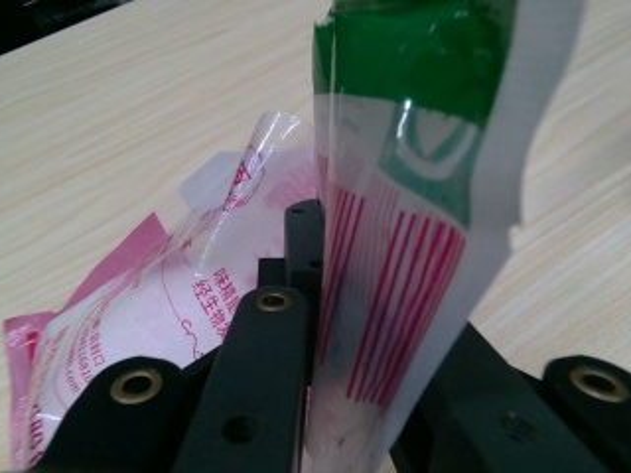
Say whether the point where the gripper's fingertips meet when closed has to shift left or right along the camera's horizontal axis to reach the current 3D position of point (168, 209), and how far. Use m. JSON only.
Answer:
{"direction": "left", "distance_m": 0.083}

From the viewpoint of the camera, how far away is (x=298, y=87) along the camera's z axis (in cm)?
27.2

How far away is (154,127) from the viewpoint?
0.267 metres

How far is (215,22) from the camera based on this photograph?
33.2 cm

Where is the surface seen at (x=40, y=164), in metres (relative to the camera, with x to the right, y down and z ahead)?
(-0.174, -0.046, 0.260)

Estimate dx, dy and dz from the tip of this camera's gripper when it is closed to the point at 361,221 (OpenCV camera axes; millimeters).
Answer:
(3, -4, -47)

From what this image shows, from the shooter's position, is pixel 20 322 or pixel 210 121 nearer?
pixel 20 322

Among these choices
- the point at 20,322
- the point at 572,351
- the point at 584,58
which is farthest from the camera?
the point at 584,58

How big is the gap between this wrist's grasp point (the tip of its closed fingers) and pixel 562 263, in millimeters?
123

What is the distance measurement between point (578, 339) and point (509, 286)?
0.030 meters

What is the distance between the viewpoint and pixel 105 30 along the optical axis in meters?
0.350

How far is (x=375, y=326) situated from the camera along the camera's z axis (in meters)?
0.064

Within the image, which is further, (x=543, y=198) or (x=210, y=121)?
(x=210, y=121)

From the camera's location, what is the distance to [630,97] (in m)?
0.233

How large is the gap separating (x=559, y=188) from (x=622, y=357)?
8.0 centimetres

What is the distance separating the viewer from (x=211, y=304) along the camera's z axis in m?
0.145

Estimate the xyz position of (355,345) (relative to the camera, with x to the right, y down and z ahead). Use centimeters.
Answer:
(0.6, 1.7, 6.9)

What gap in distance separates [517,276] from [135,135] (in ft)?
0.755

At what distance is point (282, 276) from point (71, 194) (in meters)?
0.204

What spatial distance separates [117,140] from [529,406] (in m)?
0.272

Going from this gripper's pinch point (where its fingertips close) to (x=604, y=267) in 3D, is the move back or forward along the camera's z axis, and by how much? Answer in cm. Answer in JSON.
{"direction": "forward", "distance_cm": 6.9}

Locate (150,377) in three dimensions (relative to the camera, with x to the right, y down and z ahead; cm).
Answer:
(-2.4, 2.0, 6.0)

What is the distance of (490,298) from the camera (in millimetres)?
178

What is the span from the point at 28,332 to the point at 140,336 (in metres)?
0.085

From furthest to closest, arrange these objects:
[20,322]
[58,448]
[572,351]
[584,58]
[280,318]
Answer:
[584,58], [20,322], [572,351], [280,318], [58,448]

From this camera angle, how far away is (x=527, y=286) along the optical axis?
0.588 feet
